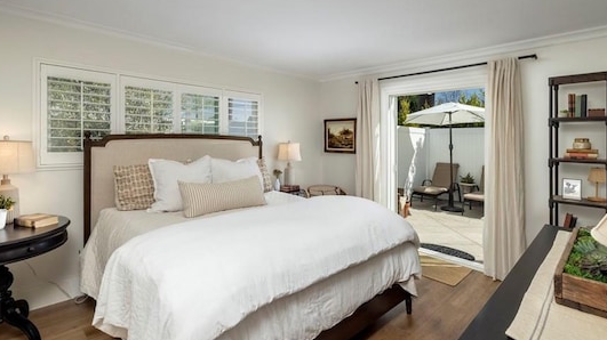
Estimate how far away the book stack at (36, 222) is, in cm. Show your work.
Opposite edges: (14, 222), (59, 219)
Actual span ≈ 32.4 cm
Apparent span = √((59 − 14)² + (222 − 219)²) = 45 px
Focal length ≈ 330 px
Distance = focal length × actual span ÷ apparent span = 330 × 32.4 ÷ 45 = 237.6 cm
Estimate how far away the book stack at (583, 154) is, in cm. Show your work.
Opposite edges: (564, 153), (598, 154)
Actual span ≈ 31.1 cm
Apparent span = √((598 − 564)² + (154 − 153)²) = 34 px
Distance = focal length × actual span ÷ apparent span = 330 × 31.1 ÷ 34 = 301.9 cm
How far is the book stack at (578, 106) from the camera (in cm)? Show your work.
Opposite edges: (577, 94), (577, 117)
Actual span ≈ 21.8 cm
Apparent span = 117 − 94 = 23 px
Distance = focal length × actual span ÷ apparent span = 330 × 21.8 ÷ 23 = 312.8 cm
